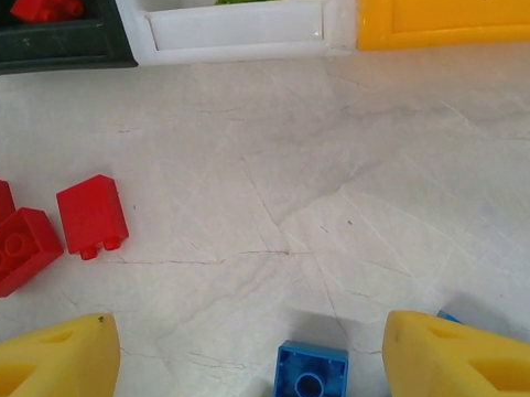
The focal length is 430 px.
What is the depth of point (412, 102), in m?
0.229
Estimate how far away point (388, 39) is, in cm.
19.8
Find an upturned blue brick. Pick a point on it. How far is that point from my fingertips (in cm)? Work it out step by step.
Where the fingertips would meet: pixel (249, 335), depth ≈ 9.3 cm
Upturned blue brick: pixel (311, 386), depth ≈ 19.8 cm
Forward = object depth - fingertip depth = 19.8 - 9.3 = 10.5 cm
Right of the fingertips ≈ 3.0 cm
Down from the fingertips ≈ 6.3 cm
Straight-line distance = √(forward² + right² + down²) = √(10.5² + 3.0² + 6.3²) = 12.6 cm
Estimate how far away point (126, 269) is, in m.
0.252
